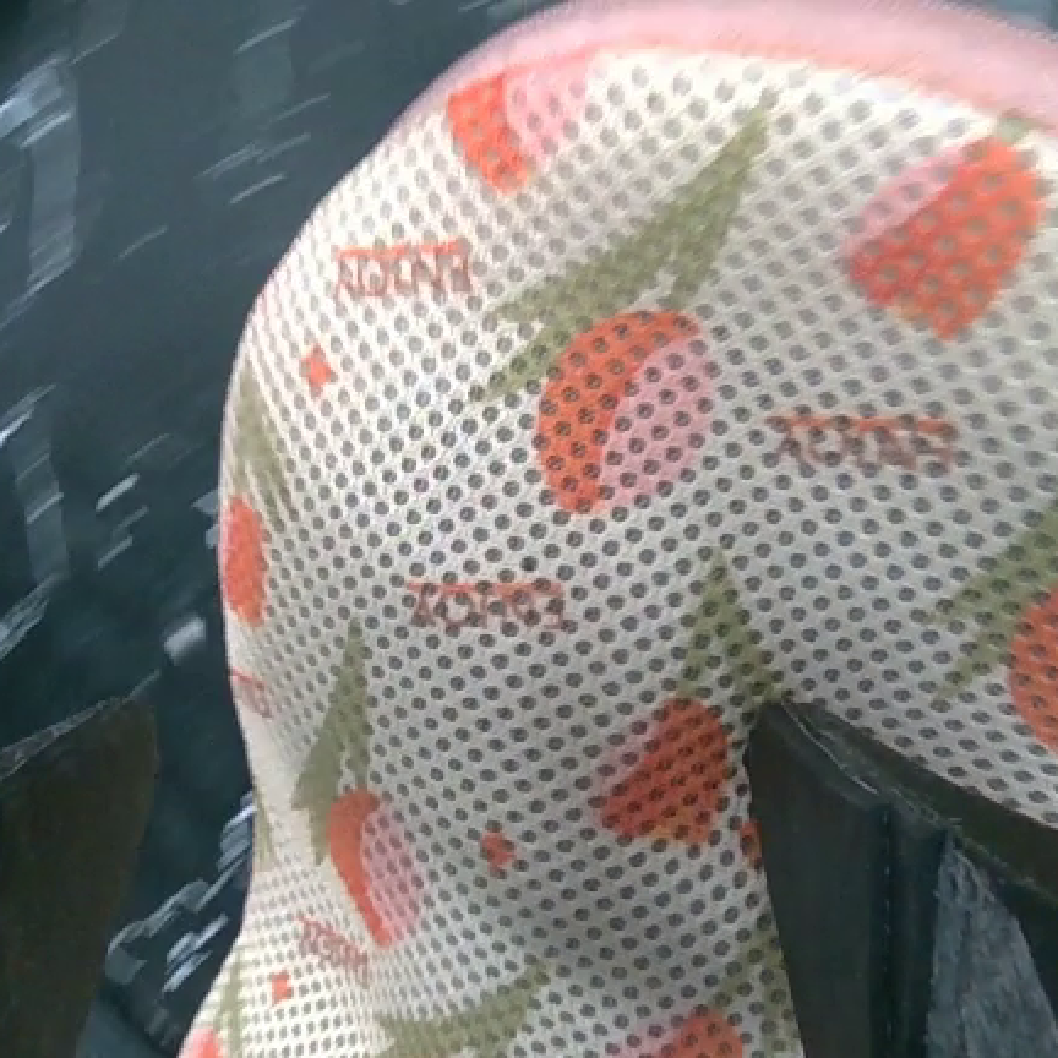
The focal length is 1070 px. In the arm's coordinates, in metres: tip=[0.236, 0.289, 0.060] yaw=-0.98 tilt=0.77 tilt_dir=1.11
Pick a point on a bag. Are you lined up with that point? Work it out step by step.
Bag: at (838, 493)
Going straight down, the gripper lands at: (453, 718)
Error right in the image ~ 0.049 m
Error up in the image ~ 0.033 m
Image right, in the arm's axes = (cos(yaw), sin(yaw)) = (cos(-0.98), sin(-0.98)) = (0.557, -0.830)
Image up, in the arm's axes = (-sin(yaw), cos(yaw)) = (0.830, 0.557)
Move = error right * image right + error up * image up = 0.049 * (0.557, -0.830) + 0.033 * (0.830, 0.557) = (0.055, -0.022) m
Goal = tip + move = (0.236, 0.289) + (0.055, -0.022) = (0.291, 0.267) m
Length of the move = sqrt(0.055**2 + (-0.022)**2) = 0.059 m
Lined up (within 0.02 m)? 0.059 >= 0.02, so no
